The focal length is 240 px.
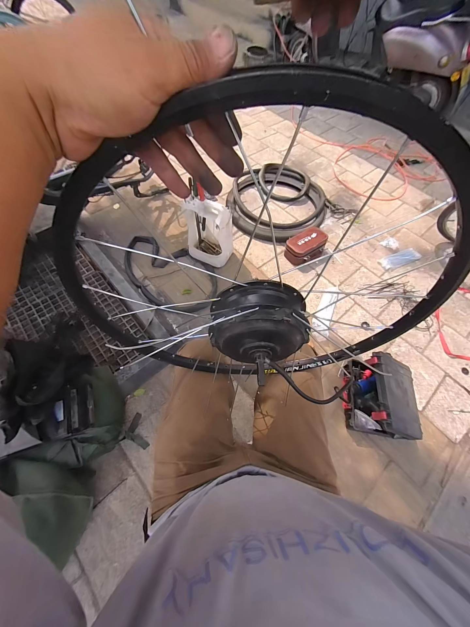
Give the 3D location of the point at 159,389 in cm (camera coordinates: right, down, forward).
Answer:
(-32.3, 32.4, 101.7)

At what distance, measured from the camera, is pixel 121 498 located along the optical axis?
2.716 feet

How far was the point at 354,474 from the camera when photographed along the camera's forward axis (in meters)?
0.88

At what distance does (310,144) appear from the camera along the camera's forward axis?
194.4 centimetres

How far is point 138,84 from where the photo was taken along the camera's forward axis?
14.1 cm

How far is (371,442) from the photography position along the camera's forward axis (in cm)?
94.7

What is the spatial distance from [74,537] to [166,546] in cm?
67.6

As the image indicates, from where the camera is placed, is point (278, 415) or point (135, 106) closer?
point (135, 106)

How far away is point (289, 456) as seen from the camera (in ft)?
1.74

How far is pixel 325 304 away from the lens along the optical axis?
1.23m

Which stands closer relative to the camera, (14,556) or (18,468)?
(14,556)

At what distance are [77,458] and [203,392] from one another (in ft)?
1.93

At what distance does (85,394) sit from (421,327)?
1.49 m

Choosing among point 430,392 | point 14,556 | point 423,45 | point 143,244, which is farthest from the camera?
point 423,45

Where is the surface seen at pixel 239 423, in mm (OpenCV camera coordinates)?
(19, 446, 965)

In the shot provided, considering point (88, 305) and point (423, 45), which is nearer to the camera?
point (88, 305)

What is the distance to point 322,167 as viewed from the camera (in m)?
1.81

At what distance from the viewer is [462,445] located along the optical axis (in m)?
0.95

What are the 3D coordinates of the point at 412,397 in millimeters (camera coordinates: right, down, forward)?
(661, 313, 887)

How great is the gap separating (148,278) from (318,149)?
5.709 ft

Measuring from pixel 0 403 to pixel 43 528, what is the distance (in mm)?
356

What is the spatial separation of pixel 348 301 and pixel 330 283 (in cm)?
13.1

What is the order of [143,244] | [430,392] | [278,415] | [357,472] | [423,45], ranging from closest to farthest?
[278,415] < [357,472] < [430,392] < [143,244] < [423,45]
